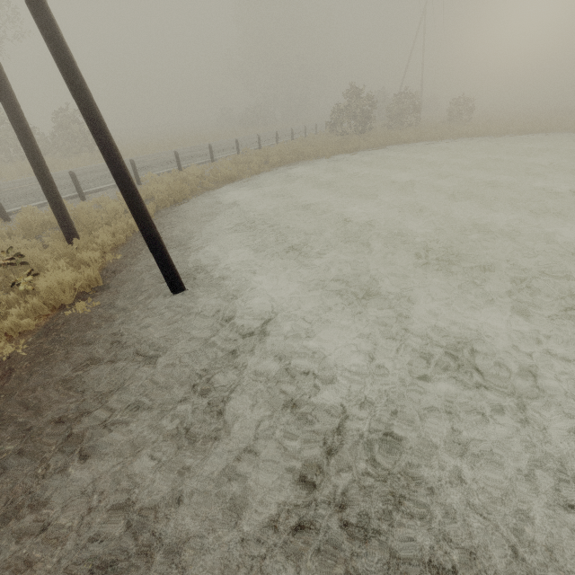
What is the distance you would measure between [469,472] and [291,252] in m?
5.23

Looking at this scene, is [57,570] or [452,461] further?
[452,461]

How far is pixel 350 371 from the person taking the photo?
3.82m

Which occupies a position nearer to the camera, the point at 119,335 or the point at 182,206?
the point at 119,335

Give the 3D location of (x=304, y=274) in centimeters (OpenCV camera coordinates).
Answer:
(35, -27, 603)

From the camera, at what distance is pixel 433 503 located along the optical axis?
2.54 metres

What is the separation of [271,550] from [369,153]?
2030 centimetres

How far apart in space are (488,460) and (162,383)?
3.74 metres

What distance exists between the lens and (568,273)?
566 centimetres

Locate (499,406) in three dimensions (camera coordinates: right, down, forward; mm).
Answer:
(2439, 1372, 3314)

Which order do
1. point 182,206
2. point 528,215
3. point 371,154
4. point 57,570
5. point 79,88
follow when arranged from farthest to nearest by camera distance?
point 371,154 → point 182,206 → point 528,215 → point 79,88 → point 57,570

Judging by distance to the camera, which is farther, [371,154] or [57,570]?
[371,154]

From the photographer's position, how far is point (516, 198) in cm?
973

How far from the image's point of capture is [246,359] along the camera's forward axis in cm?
406

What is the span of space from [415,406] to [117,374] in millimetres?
3844

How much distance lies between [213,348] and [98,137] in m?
3.65

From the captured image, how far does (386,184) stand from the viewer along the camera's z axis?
39.5ft

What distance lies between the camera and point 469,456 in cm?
286

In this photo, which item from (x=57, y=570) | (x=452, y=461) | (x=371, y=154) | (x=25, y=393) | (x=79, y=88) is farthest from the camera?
(x=371, y=154)

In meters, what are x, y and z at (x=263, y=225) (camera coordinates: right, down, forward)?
(-0.71, -1.86, 8.57)

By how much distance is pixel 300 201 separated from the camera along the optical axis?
10.5 m
